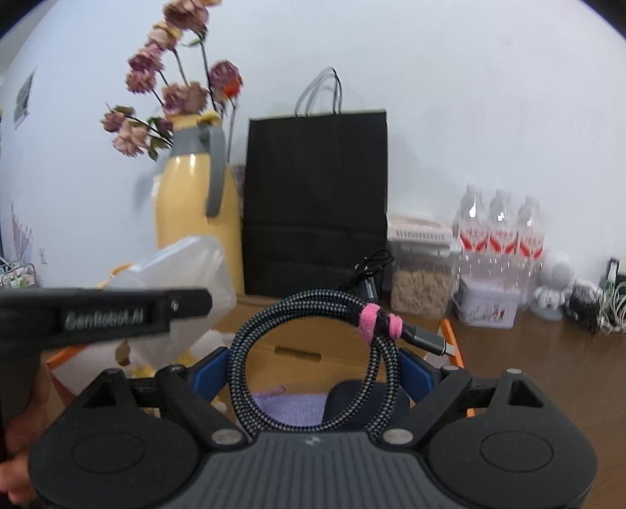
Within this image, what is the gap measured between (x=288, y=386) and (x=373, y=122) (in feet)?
1.26

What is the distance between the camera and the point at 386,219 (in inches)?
17.13

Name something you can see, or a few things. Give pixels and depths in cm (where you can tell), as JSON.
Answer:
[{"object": "pink strap", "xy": [369, 320], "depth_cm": 13.2}, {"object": "coiled braided cable", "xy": [313, 352]}]

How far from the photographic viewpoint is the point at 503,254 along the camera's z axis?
44.5 cm

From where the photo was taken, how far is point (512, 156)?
429 mm

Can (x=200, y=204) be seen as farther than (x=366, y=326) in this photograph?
Yes

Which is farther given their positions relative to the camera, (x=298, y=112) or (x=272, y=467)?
(x=298, y=112)

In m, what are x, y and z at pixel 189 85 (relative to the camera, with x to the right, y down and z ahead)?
(-0.205, -0.324, 0.367)

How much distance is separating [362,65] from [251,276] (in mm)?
481

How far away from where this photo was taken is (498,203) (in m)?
0.45

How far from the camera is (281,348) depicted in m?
0.35

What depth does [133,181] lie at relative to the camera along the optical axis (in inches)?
27.54

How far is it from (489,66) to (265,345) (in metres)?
0.66

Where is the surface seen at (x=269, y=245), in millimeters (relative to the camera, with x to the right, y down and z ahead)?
(-78, -67, 512)

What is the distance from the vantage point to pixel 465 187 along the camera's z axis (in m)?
0.48

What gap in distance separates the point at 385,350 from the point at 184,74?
2.629 feet

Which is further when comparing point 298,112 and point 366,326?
point 298,112

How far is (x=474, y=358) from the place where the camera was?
333 millimetres
